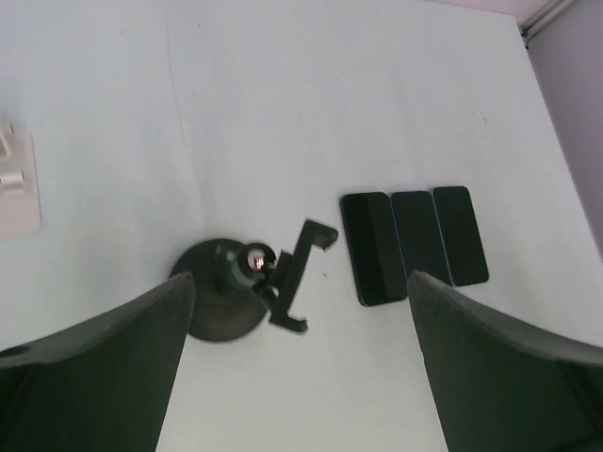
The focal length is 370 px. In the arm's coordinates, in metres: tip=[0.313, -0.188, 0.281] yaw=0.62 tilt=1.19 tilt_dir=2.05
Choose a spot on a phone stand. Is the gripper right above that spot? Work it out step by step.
Phone stand: pixel (226, 301)
Going straight down, the gripper lands at: (220, 312)
Gap right in the image ≈ 0.006 m
Gap up in the image ≈ 0.012 m
Image right, in the arm's axes = (cos(yaw), sin(yaw)) = (cos(0.62), sin(0.62)) = (0.814, 0.581)
Image up, in the arm's axes = (-sin(yaw), cos(yaw)) = (-0.581, 0.814)
Move = gap right * image right + gap up * image up = 0.006 * (0.814, 0.581) + 0.012 * (-0.581, 0.814) = (-0.002, 0.013) m
New position = tip + move = (0.313, -0.188) + (-0.002, 0.013) = (0.311, -0.175) m
Distance to move = sqrt((-0.002)^2 + 0.013^2) = 0.013 m
Lined up (within 0.02 m)? 0.013 < 0.02, so yes
